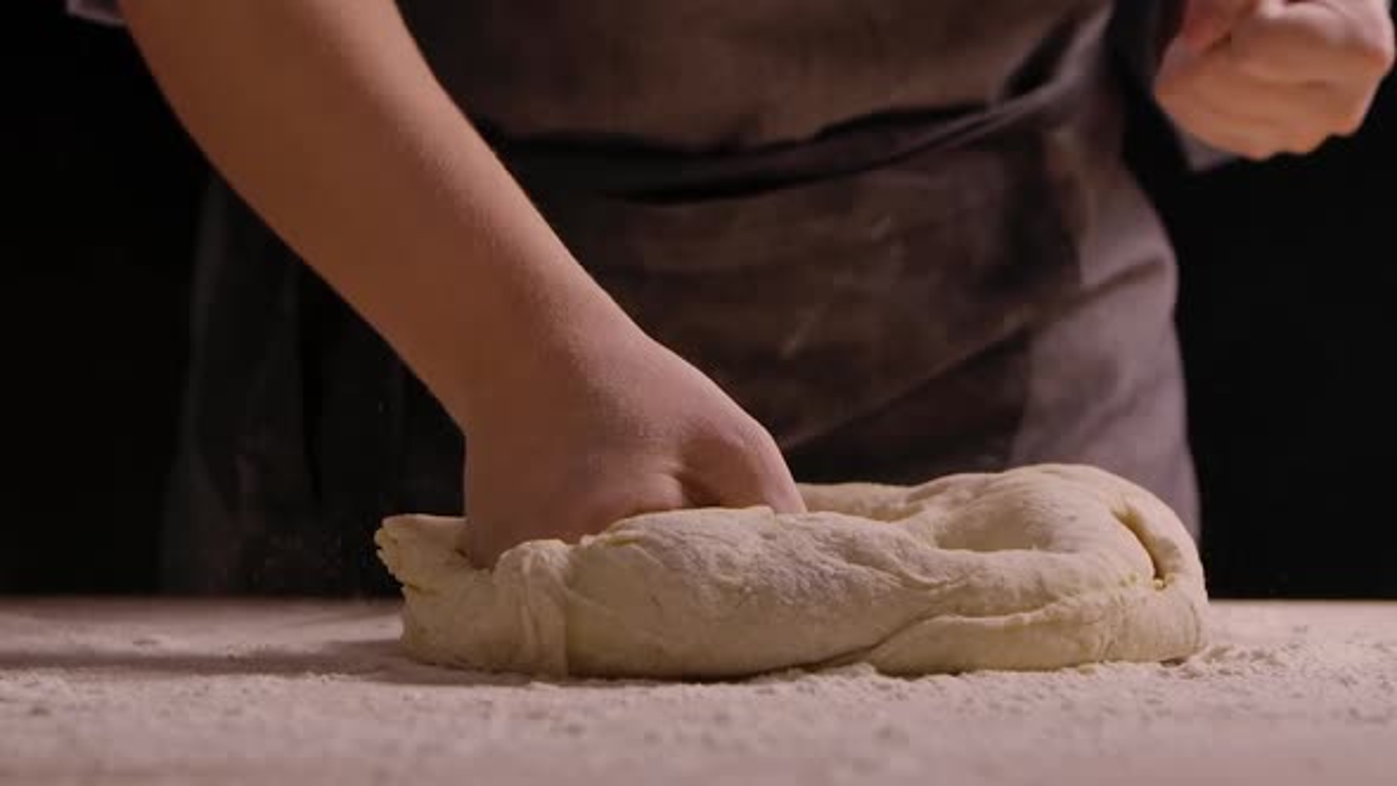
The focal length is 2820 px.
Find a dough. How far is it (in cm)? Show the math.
Position in the image: (825, 585)
Endpoints: (406, 607), (1201, 571)
Apparent size = √((1201 − 406)² + (607 − 571)²) = 796 px
Actual size ≈ 27.0 cm
Depth = focal length × actual size ÷ apparent size = 2820 × 27.0 ÷ 796 = 95.7 cm
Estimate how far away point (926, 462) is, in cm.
135.4
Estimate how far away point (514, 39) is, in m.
1.307
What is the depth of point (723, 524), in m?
0.953
